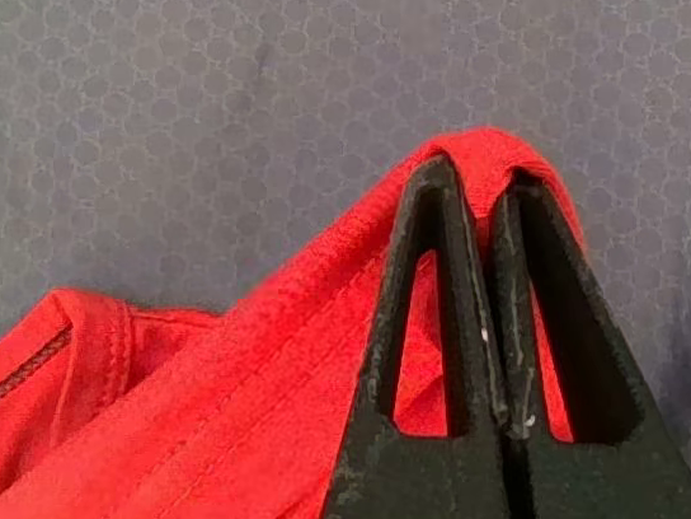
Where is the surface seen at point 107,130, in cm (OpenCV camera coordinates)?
(-6.5, -3.6, 22.6)

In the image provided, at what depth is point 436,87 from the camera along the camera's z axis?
0.22 m

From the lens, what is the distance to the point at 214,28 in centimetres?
22.2

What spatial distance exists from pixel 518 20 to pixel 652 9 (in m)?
0.04

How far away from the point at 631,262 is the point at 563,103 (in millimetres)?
45

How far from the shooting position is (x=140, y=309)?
22.5 cm

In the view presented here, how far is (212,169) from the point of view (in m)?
0.22

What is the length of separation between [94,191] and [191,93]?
0.123ft

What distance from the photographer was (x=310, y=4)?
0.22 metres

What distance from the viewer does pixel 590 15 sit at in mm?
210

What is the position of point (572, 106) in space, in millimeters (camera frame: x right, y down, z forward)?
(60, -41, 211)

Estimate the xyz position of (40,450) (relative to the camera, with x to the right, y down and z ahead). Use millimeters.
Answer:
(-80, 50, 227)

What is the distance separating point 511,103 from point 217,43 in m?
0.08

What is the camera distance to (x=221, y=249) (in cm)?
22.4

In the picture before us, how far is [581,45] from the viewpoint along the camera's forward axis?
210 millimetres

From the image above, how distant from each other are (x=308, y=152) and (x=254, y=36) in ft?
0.12

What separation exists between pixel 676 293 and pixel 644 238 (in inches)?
0.63

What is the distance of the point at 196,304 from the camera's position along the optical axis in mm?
226
